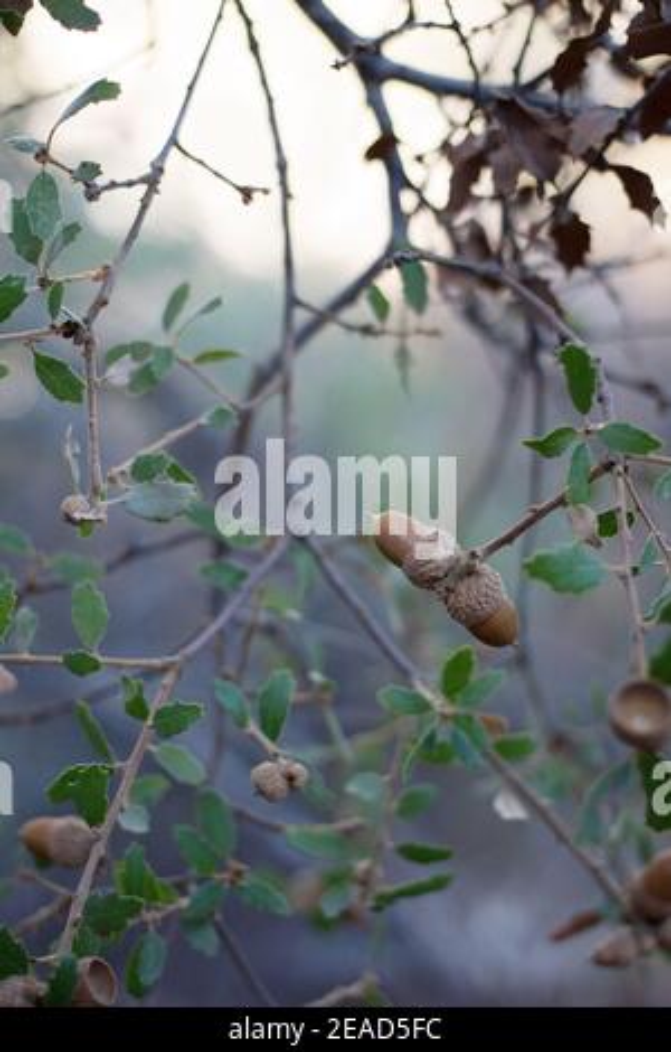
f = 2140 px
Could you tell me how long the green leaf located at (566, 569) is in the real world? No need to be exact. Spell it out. twenty millimetres
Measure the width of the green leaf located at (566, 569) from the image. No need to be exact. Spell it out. twelve millimetres
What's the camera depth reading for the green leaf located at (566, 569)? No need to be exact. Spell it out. five hundred twenty-six millimetres
